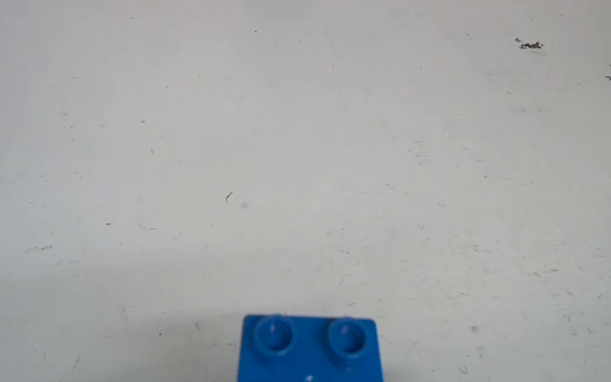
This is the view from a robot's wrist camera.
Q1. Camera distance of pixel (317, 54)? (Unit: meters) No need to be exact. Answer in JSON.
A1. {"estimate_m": 0.40}

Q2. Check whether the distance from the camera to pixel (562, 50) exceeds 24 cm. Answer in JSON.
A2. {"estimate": true}

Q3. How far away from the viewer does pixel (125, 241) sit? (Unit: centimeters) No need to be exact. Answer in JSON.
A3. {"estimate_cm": 24}

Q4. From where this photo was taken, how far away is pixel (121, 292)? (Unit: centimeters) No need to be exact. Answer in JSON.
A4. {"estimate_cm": 22}

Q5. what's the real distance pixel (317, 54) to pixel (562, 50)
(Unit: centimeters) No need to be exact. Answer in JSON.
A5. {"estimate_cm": 25}

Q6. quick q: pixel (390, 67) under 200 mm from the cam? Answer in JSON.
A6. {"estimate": false}

